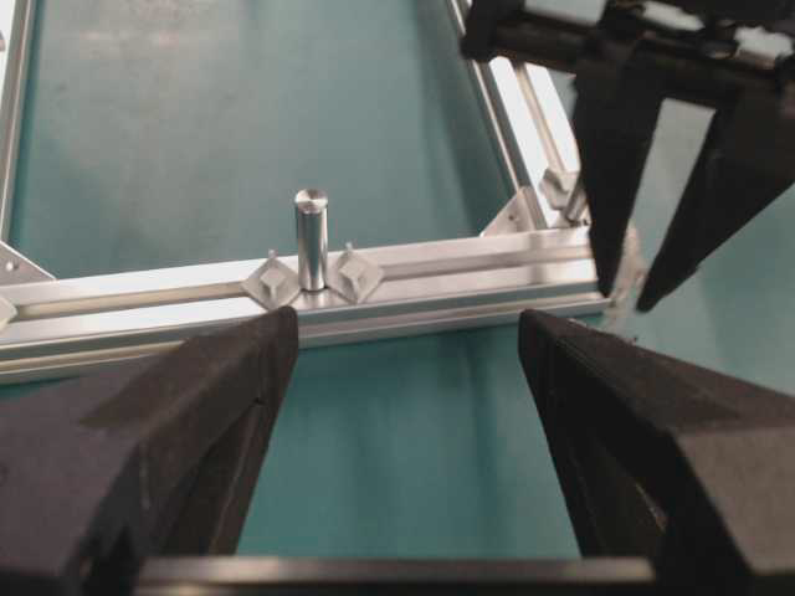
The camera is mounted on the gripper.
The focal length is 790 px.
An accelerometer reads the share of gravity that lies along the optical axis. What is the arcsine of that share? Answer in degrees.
56°
